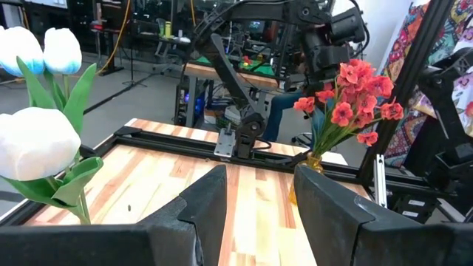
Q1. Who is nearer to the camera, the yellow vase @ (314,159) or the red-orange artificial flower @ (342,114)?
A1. the red-orange artificial flower

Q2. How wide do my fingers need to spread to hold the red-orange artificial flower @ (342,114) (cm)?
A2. ~3.1 centimetres

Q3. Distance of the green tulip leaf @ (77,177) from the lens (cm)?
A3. ~14.5 centimetres

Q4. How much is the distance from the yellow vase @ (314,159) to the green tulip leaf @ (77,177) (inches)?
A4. ~18.7 inches

